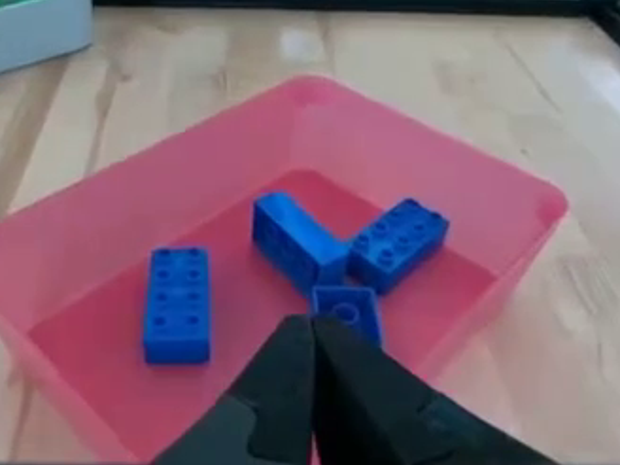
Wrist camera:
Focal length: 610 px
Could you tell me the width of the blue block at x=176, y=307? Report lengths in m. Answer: 0.031
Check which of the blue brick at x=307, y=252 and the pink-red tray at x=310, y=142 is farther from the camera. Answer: pink-red tray
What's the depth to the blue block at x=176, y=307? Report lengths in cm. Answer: 30.3
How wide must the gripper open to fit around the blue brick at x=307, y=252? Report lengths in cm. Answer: 3.4
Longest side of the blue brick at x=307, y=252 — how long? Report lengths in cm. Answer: 6.5
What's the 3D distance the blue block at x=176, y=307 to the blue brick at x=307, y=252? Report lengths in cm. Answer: 7.5
